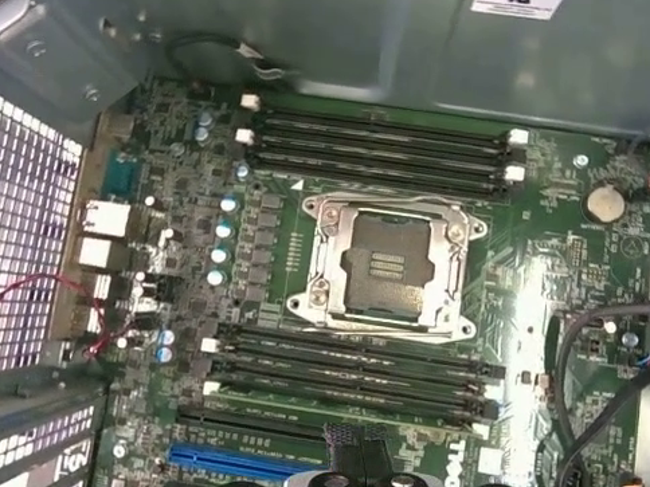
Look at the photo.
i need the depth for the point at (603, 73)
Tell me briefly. Maybe 23.2 cm.
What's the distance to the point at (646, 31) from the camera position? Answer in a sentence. The depth is 19.2 cm.
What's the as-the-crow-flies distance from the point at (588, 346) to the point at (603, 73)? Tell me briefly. Roughly 13.9 cm.
